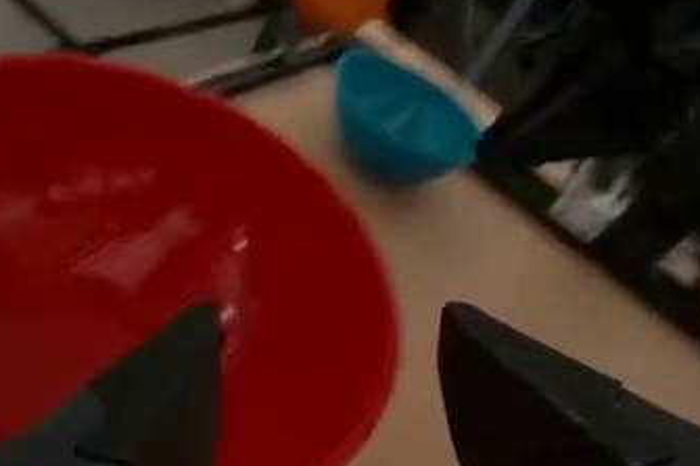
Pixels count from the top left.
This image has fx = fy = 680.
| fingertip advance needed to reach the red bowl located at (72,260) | 23.6cm |
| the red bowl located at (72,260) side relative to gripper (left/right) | left |
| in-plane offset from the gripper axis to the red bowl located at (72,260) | 12.4cm to the left and 8.7cm down |
